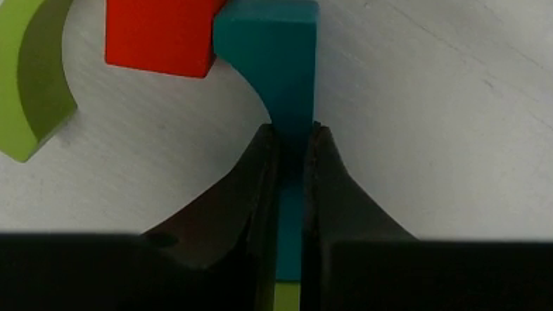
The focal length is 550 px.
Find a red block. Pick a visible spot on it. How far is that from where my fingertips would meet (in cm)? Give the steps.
Where the fingertips would meet: pixel (297, 140), depth ≈ 14.9 cm
Red block: pixel (162, 6), depth ≈ 12.7 cm
Ahead = object depth - fingertip depth = 12.7 - 14.9 = -2.2 cm
Right of the fingertips ≈ -3.0 cm
Down from the fingertips ≈ -3.3 cm
Total distance = sqrt(ahead^2 + right^2 + down^2) = sqrt((-2.2)^2 + (-3.0)^2 + (-3.3)^2) = 5.0 cm
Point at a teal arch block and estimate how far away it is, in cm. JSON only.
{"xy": [266, 35], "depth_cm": 13.0}
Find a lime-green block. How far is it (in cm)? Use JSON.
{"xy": [9, 97], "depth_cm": 13.5}
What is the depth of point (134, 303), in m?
0.04
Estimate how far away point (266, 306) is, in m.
0.10
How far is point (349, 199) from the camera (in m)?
0.09
